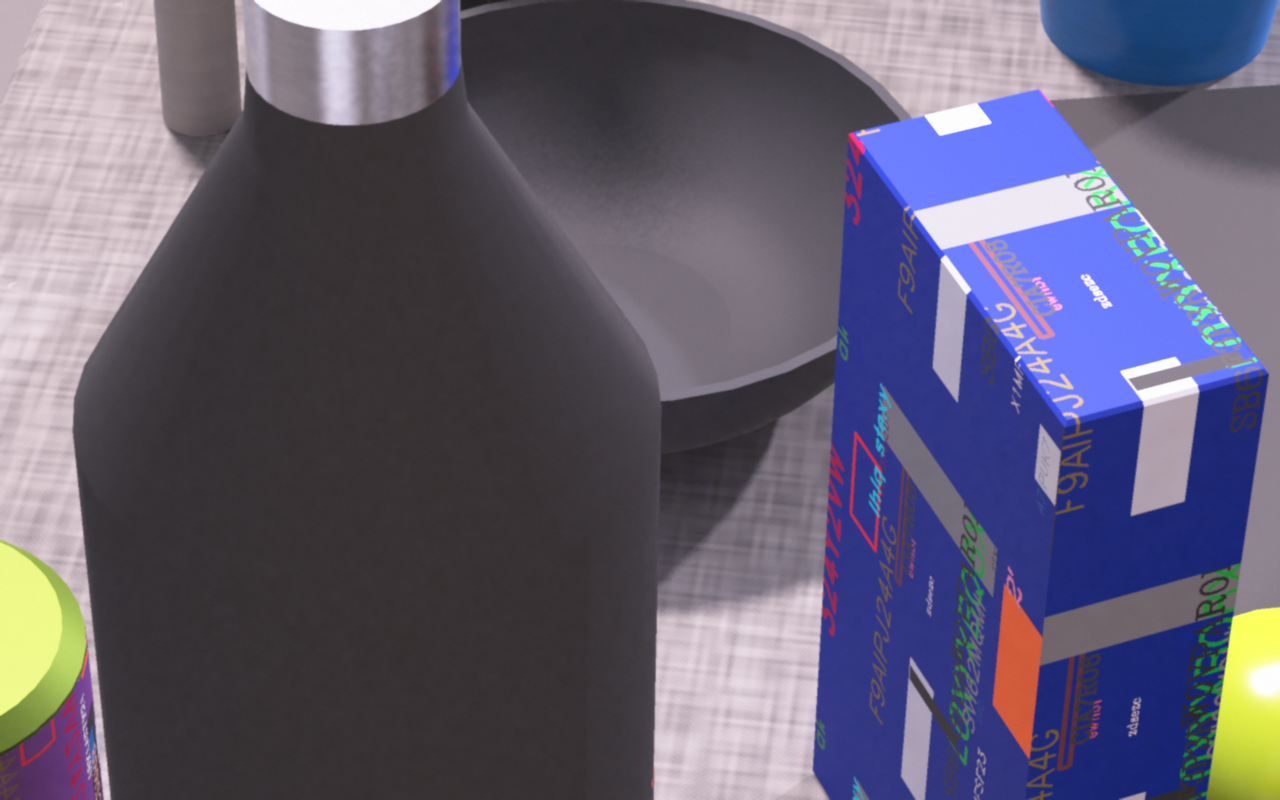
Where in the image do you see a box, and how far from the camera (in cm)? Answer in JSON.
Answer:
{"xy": [1024, 477], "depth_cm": 72.0}

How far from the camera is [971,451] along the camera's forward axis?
741 millimetres

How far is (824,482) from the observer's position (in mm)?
944

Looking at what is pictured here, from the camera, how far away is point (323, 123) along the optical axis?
0.55 meters

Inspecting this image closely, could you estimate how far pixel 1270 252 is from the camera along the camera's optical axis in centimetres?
100.8

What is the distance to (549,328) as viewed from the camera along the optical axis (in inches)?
22.81

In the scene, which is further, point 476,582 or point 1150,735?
point 1150,735

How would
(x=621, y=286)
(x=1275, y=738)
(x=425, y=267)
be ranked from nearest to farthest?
1. (x=425, y=267)
2. (x=1275, y=738)
3. (x=621, y=286)

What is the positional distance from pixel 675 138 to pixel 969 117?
0.848 ft

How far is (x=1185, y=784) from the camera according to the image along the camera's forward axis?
2.535 feet

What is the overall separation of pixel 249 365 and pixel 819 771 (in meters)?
0.32

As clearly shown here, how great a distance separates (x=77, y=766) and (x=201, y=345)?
0.18 metres

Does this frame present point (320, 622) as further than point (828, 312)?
No

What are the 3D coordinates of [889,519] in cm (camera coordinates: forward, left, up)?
(79.0, -4.9, -2.3)

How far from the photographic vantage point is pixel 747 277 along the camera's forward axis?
3.263 feet

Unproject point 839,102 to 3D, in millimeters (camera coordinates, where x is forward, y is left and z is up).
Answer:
(995, -49, 73)

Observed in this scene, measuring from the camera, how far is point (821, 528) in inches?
36.69

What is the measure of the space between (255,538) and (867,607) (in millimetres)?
262
